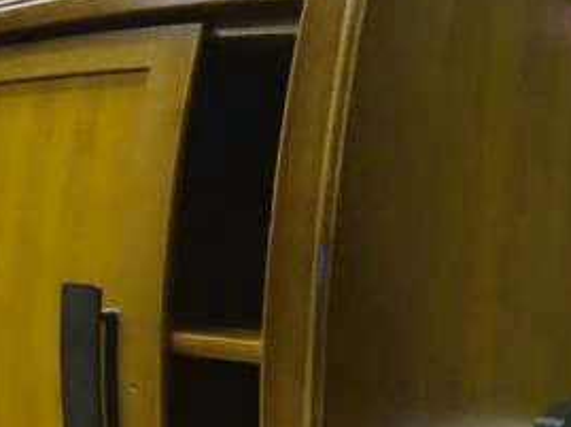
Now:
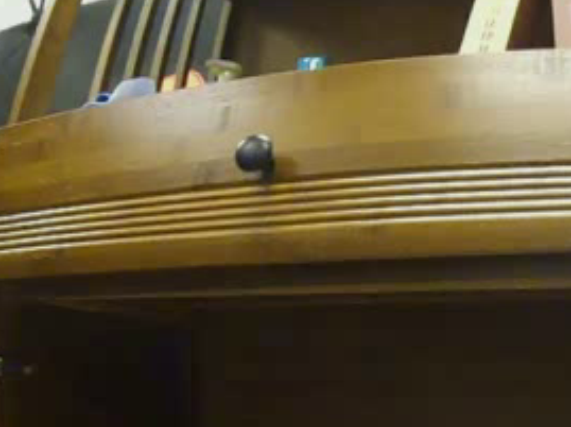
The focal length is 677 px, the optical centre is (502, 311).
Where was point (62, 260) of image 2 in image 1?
[22, 17]
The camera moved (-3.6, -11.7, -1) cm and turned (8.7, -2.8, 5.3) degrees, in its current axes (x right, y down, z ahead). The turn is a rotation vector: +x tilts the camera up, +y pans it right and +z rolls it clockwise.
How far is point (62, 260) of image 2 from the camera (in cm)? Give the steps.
Same point in image 1: (22, 17)
Lens distortion: too large to triangulate
Depth ≈ 44.3 cm
